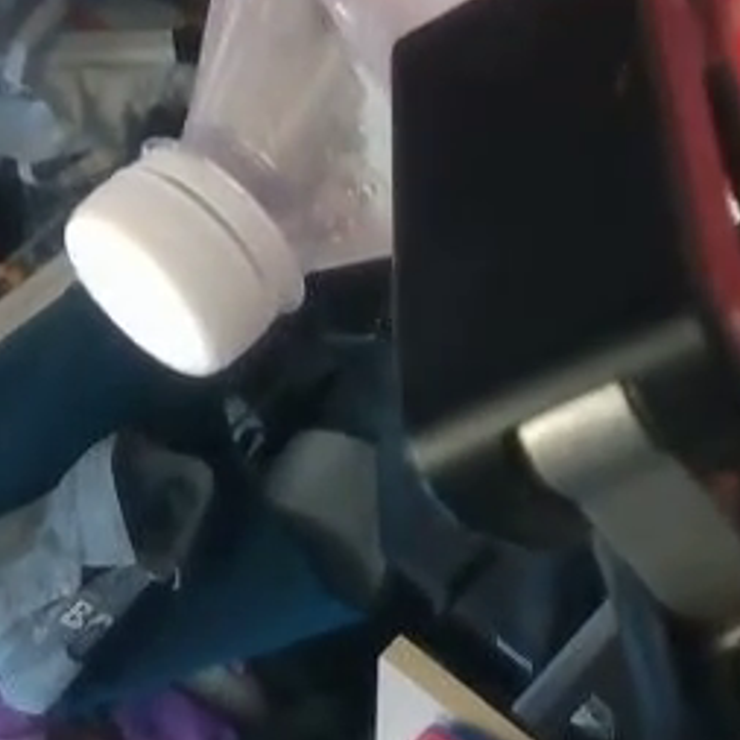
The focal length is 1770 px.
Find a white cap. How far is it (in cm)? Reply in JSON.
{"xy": [174, 247], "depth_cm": 25.7}
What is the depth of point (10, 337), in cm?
210.0
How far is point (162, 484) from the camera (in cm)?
211.4
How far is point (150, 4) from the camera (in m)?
2.41
